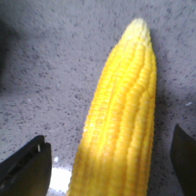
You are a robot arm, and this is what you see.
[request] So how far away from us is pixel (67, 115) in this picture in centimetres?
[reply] 19.0 cm.
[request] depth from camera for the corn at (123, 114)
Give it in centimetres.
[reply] 13.0 cm.
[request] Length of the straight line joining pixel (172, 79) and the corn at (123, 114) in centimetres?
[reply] 7.1 cm.
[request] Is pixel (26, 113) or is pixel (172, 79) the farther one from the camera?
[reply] Pixel (26, 113).
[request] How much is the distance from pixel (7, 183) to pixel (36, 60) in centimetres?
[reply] 16.6 cm.
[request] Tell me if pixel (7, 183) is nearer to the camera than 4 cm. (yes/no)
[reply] No.
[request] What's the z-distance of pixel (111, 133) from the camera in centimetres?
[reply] 12.7 cm.
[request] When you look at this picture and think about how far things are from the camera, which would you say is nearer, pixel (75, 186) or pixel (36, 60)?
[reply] Pixel (75, 186).
